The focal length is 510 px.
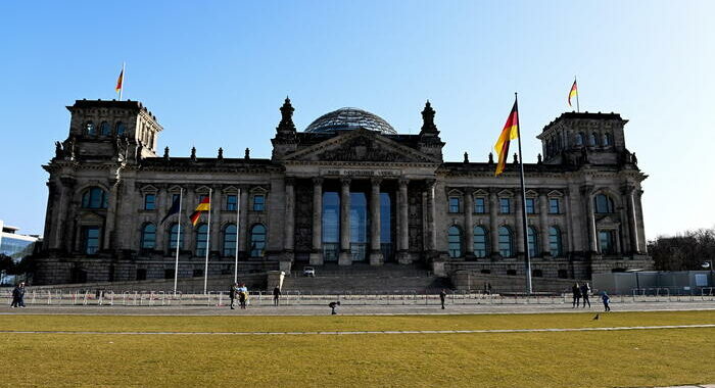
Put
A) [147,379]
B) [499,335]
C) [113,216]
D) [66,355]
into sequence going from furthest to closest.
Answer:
[113,216] → [499,335] → [66,355] → [147,379]

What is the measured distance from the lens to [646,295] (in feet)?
170

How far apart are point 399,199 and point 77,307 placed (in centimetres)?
4309

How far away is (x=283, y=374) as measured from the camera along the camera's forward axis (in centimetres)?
1067

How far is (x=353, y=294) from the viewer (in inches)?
1986

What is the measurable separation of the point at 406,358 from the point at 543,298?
1368 inches

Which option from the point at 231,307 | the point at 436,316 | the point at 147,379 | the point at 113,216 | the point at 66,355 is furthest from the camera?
the point at 113,216

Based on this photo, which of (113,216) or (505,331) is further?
(113,216)

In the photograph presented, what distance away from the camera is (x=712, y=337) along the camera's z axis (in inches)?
658

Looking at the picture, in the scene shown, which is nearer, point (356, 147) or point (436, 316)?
point (436, 316)

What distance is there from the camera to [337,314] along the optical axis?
93.5ft

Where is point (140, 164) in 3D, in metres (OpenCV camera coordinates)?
(-30.48, -4.09, 71.31)

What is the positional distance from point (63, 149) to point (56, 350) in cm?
6671

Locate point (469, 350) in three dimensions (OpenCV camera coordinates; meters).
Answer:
(3.08, 4.32, 13.98)

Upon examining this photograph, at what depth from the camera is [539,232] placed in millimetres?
74875

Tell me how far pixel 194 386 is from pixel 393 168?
60.7m

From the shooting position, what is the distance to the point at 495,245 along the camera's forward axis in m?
73.2

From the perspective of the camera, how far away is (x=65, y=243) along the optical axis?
67.6m

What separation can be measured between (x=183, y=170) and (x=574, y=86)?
5661 centimetres

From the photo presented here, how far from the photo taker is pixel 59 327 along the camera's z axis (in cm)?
2017

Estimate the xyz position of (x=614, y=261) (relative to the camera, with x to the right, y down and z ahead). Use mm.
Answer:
(36484, 9647, 72125)

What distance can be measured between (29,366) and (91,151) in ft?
226

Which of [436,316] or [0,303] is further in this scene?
[0,303]
